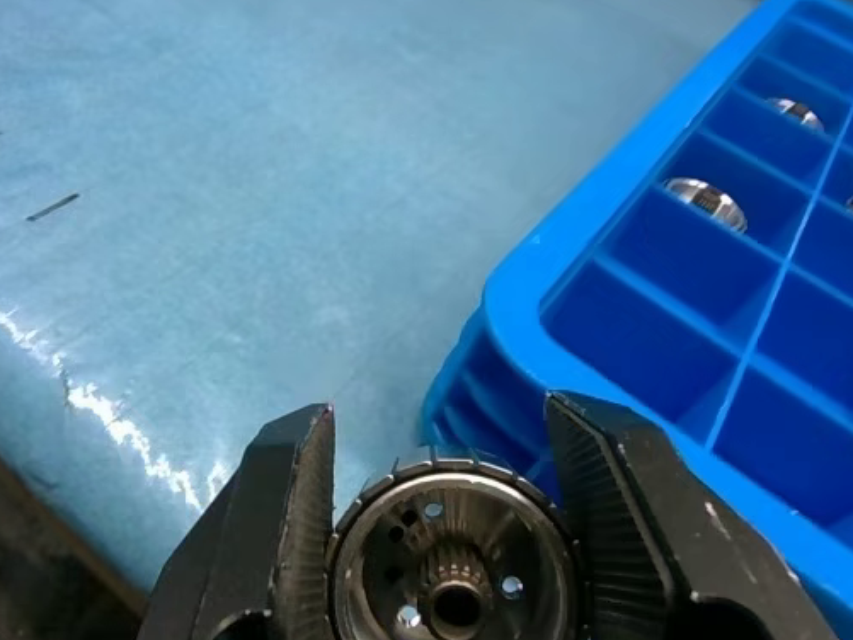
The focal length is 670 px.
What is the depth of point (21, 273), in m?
0.201
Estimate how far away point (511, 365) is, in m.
0.131
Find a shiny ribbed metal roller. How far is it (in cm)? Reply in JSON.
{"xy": [457, 610], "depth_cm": 8.5}
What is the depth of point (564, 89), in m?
0.328
